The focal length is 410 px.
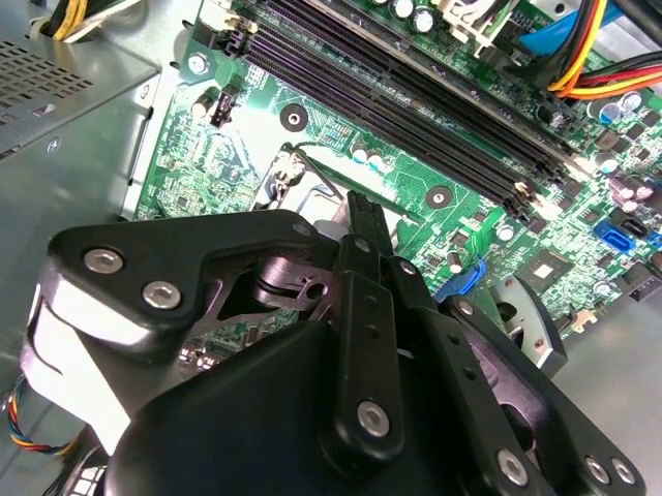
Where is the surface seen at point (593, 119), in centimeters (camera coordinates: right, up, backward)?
(10.7, 5.2, -16.5)

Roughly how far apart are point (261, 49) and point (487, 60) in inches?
3.23

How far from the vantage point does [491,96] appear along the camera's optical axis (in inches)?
6.26

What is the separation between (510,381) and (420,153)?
102 millimetres

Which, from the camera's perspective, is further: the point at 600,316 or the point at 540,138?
the point at 600,316

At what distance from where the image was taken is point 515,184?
7.05 inches

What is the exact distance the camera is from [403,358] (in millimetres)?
94

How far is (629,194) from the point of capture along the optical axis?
0.171 metres

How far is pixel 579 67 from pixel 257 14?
0.355ft

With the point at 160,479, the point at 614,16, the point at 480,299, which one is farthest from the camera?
the point at 480,299

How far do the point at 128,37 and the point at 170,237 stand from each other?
126 mm

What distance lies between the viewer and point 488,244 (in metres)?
0.203

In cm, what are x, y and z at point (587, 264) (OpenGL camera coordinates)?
(13.0, -0.9, -20.6)

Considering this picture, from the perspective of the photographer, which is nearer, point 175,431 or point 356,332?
point 175,431

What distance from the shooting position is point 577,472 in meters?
0.077

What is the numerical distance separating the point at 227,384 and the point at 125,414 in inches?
0.60

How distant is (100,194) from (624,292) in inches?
9.89

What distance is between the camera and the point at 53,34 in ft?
0.481

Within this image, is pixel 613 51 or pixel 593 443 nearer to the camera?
pixel 593 443

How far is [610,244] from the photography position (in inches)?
7.48

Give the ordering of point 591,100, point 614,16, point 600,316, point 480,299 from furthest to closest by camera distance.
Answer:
point 600,316
point 480,299
point 591,100
point 614,16

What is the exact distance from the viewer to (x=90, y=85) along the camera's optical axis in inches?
5.38

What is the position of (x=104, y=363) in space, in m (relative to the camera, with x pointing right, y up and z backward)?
(-0.036, -0.019, -0.065)
